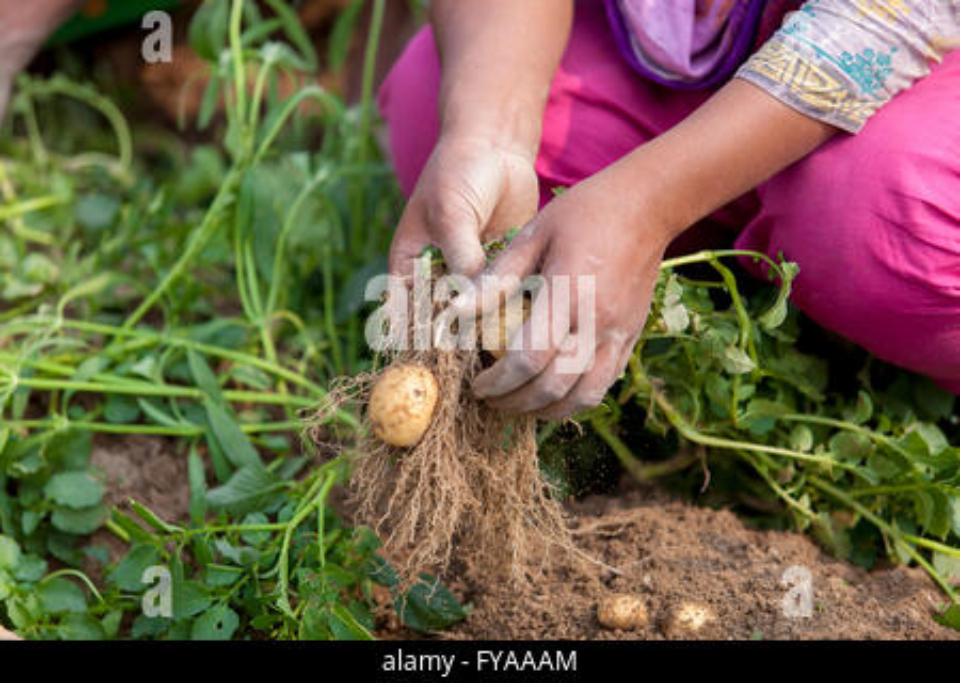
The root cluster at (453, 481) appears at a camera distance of 91 cm.
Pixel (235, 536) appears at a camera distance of 97 cm.
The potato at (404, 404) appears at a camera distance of 89 cm.
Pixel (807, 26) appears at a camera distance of 90 cm.
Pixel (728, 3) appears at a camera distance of 99 cm.
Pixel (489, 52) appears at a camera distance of 100 cm.
